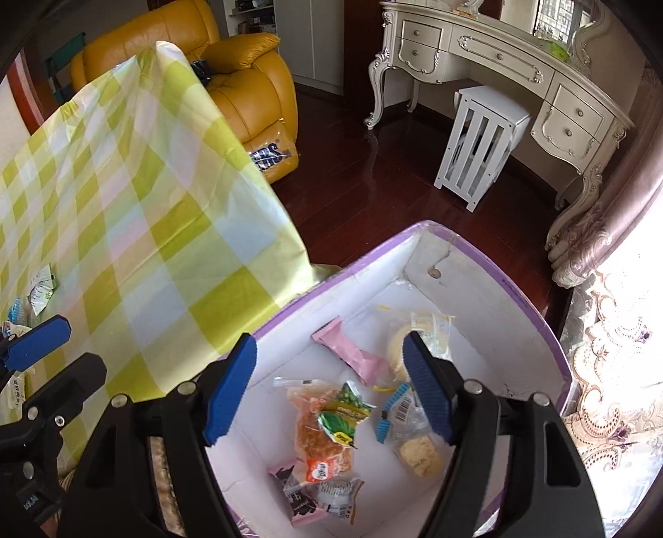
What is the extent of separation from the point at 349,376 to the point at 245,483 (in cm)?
16.7

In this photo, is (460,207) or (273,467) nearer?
(273,467)

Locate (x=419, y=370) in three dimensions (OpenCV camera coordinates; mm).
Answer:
(36, 40, 94)

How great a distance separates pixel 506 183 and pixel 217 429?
61.91 inches

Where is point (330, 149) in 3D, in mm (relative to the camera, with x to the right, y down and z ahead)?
(2, -641, 1220)

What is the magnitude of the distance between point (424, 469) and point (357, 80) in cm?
168.3

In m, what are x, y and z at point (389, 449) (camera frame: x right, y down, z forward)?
(0.066, 0.198, 0.230)

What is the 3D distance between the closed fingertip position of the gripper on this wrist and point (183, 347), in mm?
112

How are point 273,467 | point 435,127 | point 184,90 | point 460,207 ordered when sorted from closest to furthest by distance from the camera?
point 184,90 < point 273,467 < point 460,207 < point 435,127

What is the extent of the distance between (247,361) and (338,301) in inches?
6.19

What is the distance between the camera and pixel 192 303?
17.3 centimetres

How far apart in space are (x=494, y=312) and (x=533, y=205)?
1.313 m

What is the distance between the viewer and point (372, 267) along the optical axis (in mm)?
234

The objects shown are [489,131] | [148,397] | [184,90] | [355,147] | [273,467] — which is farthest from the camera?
[355,147]

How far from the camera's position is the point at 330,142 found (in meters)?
1.253

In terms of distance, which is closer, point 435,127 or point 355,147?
point 355,147

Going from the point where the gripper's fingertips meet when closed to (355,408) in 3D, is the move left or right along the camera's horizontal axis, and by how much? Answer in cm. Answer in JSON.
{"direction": "right", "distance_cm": 2.0}

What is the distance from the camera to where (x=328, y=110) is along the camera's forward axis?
1.464m

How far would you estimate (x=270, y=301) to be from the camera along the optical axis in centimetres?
17.7

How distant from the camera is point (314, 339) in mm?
273

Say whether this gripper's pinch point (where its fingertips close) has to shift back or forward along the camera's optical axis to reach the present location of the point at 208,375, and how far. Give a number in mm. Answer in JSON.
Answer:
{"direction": "back", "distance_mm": 49}

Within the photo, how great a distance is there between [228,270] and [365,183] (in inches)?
39.86

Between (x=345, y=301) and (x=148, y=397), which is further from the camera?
(x=345, y=301)

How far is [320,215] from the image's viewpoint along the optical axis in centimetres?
99.6

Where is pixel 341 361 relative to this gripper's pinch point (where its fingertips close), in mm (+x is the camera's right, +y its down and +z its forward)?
(12, 66, 153)

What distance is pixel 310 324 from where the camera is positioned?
249 mm

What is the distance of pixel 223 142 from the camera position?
0.589 feet
